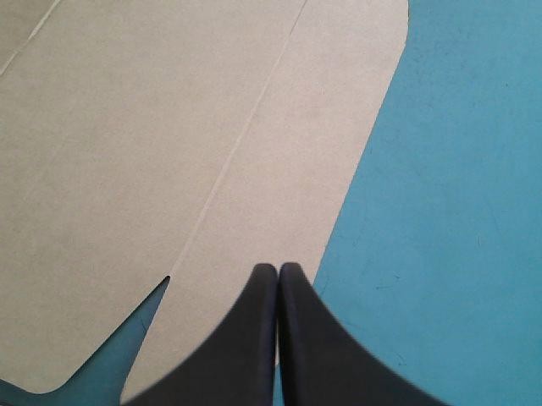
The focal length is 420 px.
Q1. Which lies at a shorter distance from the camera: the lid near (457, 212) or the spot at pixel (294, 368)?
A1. The spot at pixel (294, 368)

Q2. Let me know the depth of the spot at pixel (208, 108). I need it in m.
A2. 0.345 m

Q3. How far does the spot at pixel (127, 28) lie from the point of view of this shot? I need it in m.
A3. 0.350 m

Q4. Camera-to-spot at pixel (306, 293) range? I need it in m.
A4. 0.099 m

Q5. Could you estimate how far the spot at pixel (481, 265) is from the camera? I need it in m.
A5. 0.351 m

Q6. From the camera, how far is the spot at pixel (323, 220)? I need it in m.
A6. 0.337 m

